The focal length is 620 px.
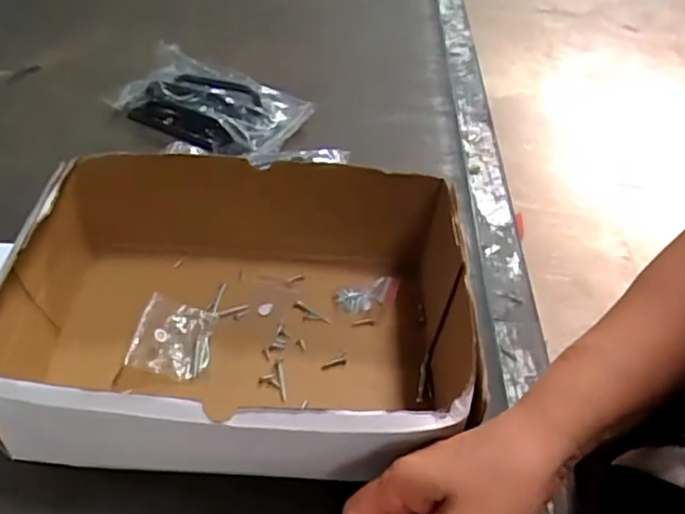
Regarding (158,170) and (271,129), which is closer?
(158,170)

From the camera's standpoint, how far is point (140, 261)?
51.7 centimetres

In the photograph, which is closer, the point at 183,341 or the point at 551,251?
the point at 183,341

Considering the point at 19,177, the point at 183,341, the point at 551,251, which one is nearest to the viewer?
the point at 183,341

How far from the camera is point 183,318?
455 mm

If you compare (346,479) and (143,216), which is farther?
(143,216)

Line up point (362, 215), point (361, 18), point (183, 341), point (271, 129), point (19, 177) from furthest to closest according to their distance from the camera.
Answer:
point (361, 18) → point (271, 129) → point (19, 177) → point (362, 215) → point (183, 341)

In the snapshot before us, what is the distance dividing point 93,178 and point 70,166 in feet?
0.056

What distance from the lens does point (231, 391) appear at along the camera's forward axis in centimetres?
44.2

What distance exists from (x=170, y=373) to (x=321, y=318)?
0.406ft

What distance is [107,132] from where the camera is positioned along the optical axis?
0.634 metres

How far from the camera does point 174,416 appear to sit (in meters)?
0.329

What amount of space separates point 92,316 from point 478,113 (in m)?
0.498

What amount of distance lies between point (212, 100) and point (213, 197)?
0.213 m

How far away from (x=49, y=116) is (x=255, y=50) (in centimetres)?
52.5

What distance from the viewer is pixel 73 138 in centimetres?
61.8

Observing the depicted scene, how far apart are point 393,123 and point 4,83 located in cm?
44.2

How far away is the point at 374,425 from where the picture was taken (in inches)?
13.20

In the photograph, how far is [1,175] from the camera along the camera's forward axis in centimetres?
57.9

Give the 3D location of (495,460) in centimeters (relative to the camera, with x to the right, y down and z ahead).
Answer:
(7.5, 10.0, 30.5)

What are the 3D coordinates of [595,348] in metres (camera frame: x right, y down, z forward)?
(0.138, 0.050, 0.339)

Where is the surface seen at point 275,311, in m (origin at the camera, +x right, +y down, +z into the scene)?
(-0.053, 0.043, 0.490)

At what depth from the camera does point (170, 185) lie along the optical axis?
47.4 cm
